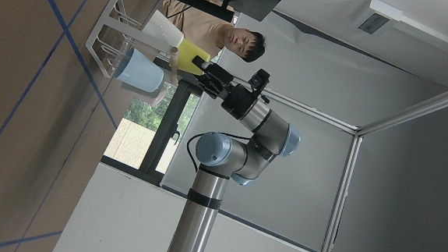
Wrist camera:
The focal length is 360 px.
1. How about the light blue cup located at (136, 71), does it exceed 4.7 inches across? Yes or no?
no
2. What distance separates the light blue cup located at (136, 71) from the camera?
29 inches
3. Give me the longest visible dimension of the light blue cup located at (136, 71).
4 inches
